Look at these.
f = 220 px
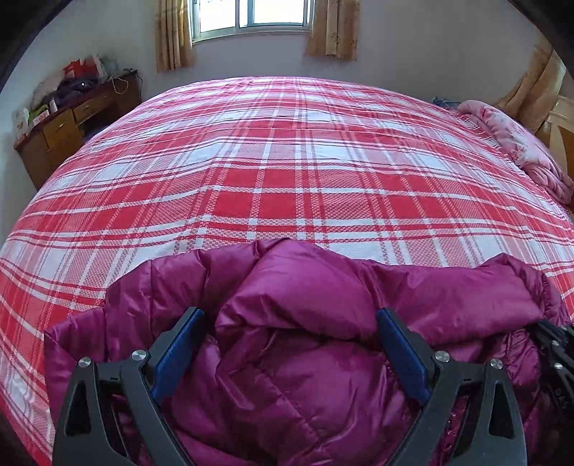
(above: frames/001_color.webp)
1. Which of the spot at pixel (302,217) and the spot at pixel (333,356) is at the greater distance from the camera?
That would be the spot at pixel (302,217).
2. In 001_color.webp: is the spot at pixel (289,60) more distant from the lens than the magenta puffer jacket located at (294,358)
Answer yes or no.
Yes
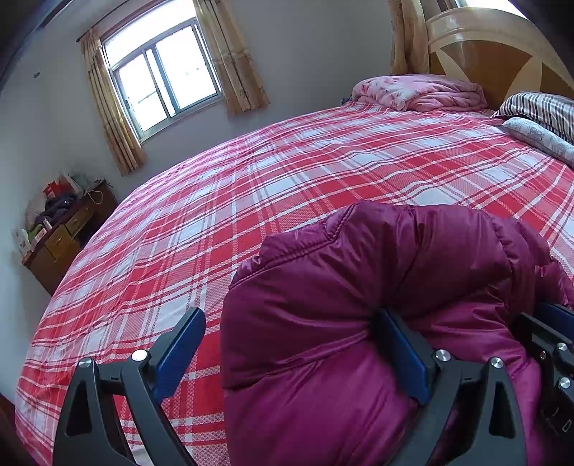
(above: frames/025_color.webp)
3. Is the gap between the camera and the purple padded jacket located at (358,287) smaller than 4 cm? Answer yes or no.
No
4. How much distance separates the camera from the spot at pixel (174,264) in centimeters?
27.6 cm from the camera.
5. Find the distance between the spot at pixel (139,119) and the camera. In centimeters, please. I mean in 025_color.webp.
Maybe 156.8 cm.
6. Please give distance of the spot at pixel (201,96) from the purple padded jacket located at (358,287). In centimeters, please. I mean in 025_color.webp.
That's roughly 224.5 cm.
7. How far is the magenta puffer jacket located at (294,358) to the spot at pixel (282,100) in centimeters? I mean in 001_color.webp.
It comes to 51.9 cm.
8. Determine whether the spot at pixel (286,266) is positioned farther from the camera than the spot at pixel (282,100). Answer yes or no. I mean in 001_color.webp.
No
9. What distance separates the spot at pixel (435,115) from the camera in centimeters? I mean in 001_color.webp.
About 53.9 cm from the camera.
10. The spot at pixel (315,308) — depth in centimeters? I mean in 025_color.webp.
The spot at pixel (315,308) sits about 9.1 cm away.
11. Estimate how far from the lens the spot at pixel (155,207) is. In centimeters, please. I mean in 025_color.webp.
I'd estimate 53.6 cm.
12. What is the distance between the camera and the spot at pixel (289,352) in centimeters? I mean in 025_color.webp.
I'd say 9.0 cm.
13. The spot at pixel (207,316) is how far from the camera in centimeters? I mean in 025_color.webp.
The depth is 19.1 cm.
